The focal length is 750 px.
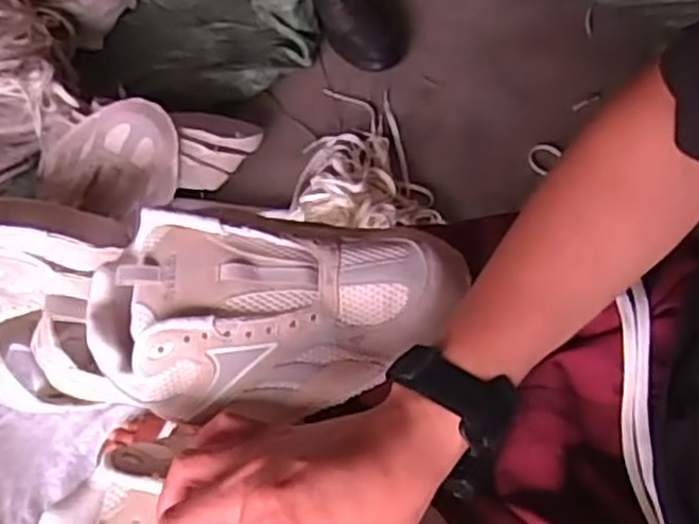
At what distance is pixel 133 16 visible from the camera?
1367 millimetres

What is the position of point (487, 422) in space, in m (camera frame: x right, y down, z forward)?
(0.069, 0.079, 0.358)

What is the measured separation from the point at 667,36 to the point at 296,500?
2.994 feet

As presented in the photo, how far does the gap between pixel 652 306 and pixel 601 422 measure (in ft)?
0.276

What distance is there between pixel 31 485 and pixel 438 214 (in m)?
0.638

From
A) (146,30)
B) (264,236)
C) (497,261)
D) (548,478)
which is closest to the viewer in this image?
(497,261)

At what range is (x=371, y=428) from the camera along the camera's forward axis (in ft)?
1.193

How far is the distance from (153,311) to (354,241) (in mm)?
130

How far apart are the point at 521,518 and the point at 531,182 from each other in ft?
2.497

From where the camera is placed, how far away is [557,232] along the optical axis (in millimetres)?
368

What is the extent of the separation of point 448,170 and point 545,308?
785 mm

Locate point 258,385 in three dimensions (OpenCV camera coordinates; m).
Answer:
(-0.055, 0.078, 0.467)

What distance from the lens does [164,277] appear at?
464 millimetres

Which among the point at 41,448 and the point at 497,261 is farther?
the point at 41,448

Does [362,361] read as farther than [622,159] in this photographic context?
Yes

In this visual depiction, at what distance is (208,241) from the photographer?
18.77 inches

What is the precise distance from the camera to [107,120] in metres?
1.021

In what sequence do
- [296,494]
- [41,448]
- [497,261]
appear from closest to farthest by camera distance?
[296,494], [497,261], [41,448]

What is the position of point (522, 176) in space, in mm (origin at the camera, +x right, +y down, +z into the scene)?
(261, -125, 1113)

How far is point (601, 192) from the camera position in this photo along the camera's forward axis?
36.7 cm

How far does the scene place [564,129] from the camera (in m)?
1.136

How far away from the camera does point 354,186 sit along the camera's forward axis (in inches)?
41.98

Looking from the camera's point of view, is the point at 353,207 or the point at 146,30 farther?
the point at 146,30
